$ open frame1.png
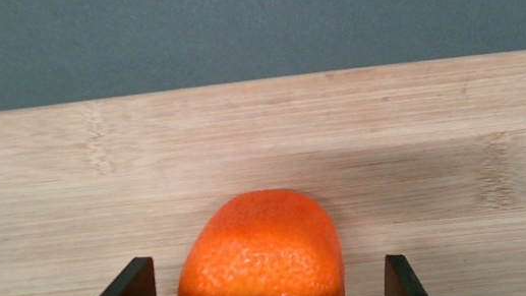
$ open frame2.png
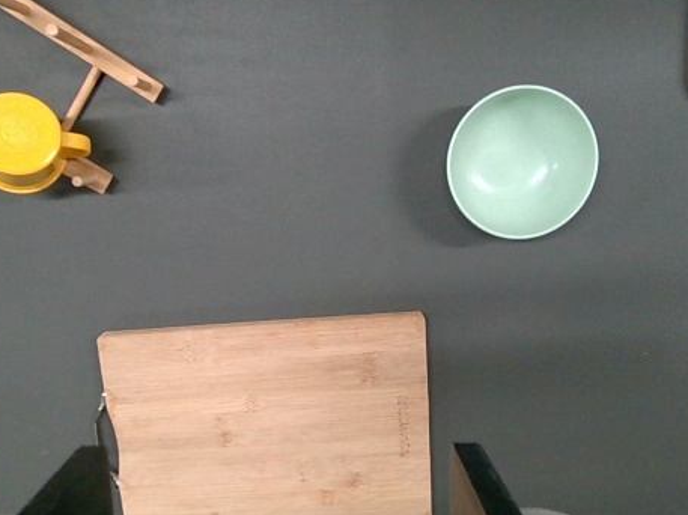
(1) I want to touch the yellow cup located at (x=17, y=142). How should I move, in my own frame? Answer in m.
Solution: 0.229 m left, 0.130 m up and 0.307 m forward
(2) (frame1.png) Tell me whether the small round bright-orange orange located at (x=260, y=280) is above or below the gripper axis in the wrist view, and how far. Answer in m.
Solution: 0.014 m up
